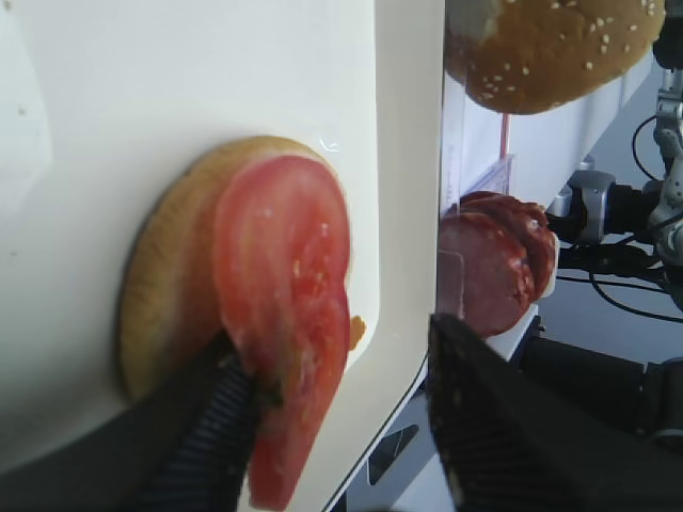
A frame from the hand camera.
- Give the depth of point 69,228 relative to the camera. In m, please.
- 0.107 m
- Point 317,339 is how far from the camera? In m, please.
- 0.130 m
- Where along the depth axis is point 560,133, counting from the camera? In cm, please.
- 54.4 cm
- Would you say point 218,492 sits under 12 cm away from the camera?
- Yes
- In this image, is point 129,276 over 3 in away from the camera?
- Yes
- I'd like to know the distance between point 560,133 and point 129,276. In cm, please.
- 51.9 cm
